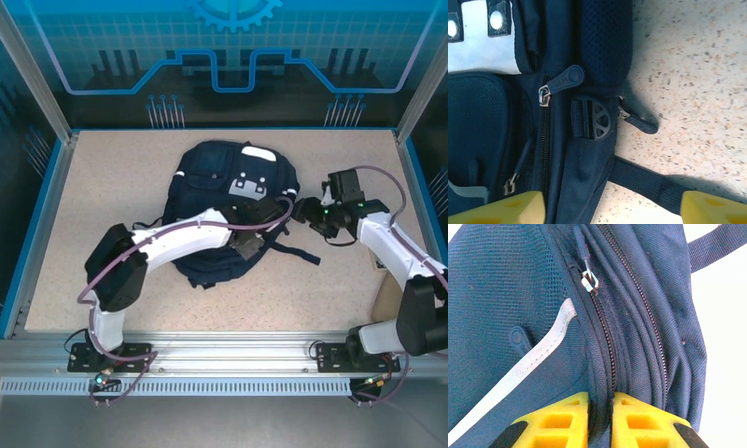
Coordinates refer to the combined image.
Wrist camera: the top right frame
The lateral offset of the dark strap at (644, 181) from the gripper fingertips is 3.0 cm to the right.
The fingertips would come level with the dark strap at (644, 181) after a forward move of 9.4 cm.
